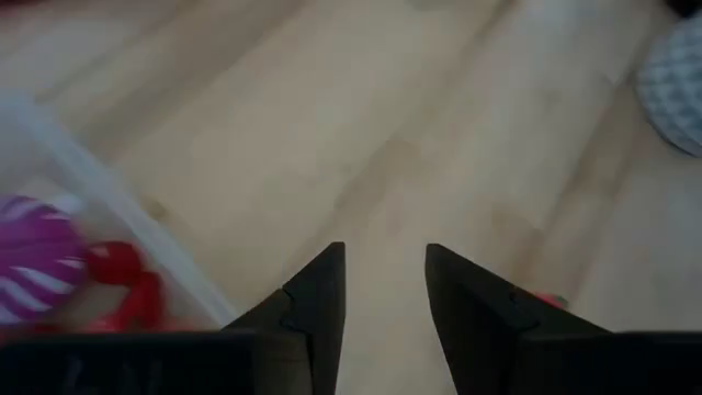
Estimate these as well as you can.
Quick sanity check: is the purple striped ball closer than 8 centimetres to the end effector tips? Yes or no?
no
